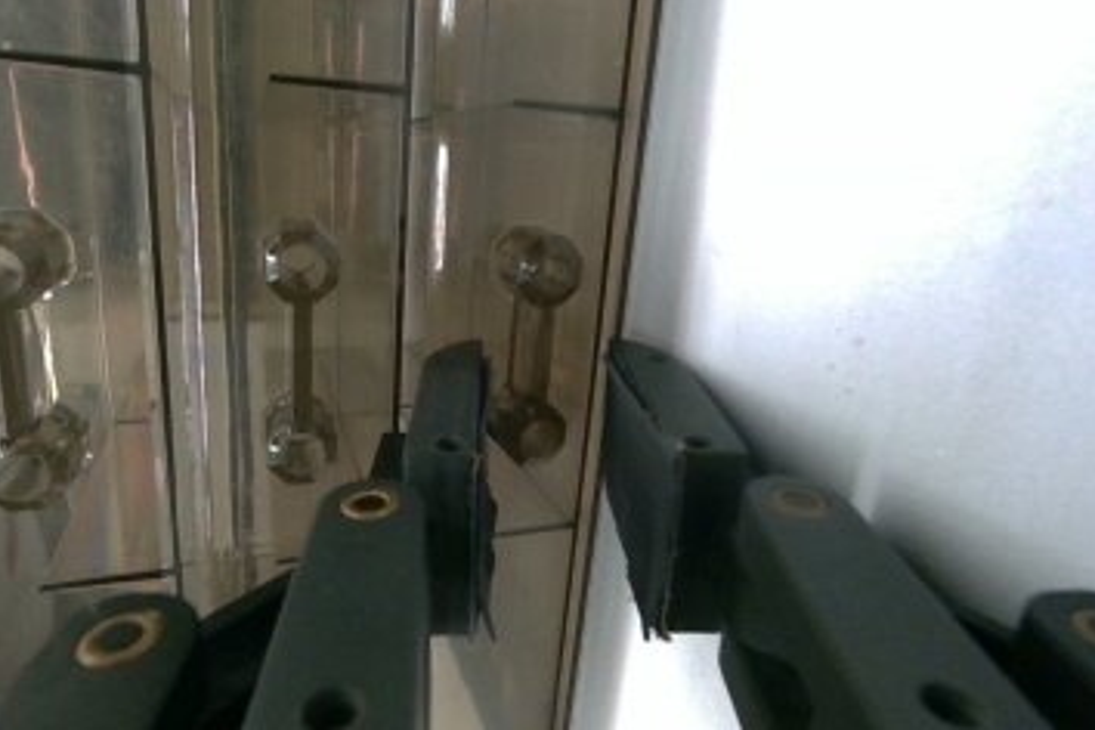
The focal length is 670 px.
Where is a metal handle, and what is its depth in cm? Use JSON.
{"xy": [10, 258], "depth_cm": 6.8}
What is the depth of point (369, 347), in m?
0.093
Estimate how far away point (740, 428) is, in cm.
8.5
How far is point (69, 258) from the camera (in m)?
0.077
